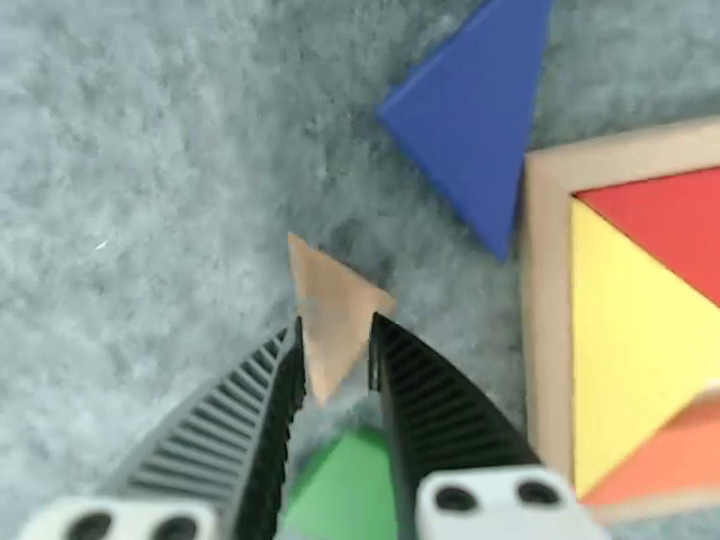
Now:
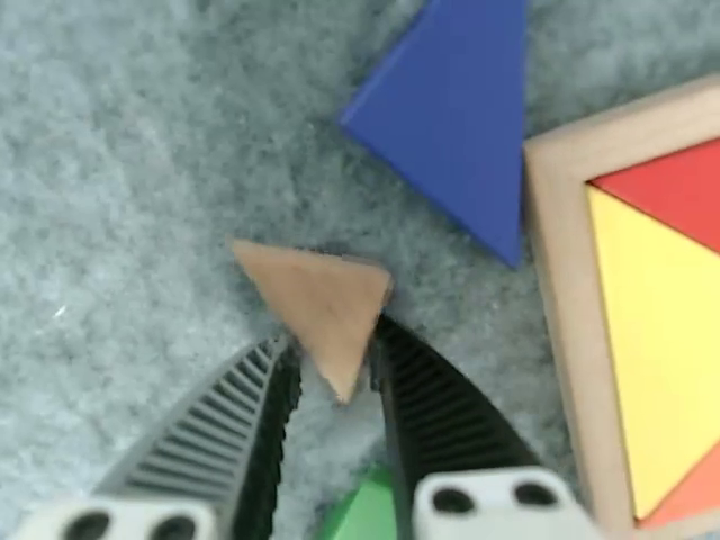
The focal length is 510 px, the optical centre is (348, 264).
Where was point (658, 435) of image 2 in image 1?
[603, 423]
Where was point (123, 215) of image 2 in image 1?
[173, 166]
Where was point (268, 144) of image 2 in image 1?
[311, 124]
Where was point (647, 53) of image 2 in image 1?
[636, 94]
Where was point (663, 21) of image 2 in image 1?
[653, 70]
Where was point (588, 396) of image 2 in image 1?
[549, 380]
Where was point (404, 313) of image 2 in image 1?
[406, 290]
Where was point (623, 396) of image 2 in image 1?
[578, 384]
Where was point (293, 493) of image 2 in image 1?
hidden
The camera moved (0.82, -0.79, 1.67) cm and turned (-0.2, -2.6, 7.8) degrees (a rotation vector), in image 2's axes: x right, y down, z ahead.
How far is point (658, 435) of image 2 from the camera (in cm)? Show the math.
Match in image 1: (603, 423)
Lens distortion: small
Without the rotation = (603, 423) rotated by (0.2, 2.6, -7.8) degrees = (652, 387)
Parallax in y = 387 − 435 = -48 px
Pixels from centre = 387 − 264 = 123 px
Depth = (focal length × move down − pixels from centre × move ahead) ÷ parallax = (510 × (-0.79) − 123 × 1.67) ÷ (-48) = (-402.9 − 205.41) ÷ (-48) = -608.31 ÷ (-48) = 12.7 cm
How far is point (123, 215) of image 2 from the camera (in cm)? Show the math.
Match in image 1: (173, 166)
Lens distortion: small
Without the rotation = (173, 166) rotated by (0.2, 2.6, -7.8) degrees = (187, 188)
Parallax in x = 187 − 123 = 64 px
Pixels from centre = 187 − 348 = -161 px
Depth = (focal length × move right − pixels from centre × move ahead) ÷ parallax = (510 × 0.82 − (-161) × 1.67) ÷ 64 = (418.2 − (-268.87)) ÷ 64 = 687.07 ÷ 64 = 10.7 cm
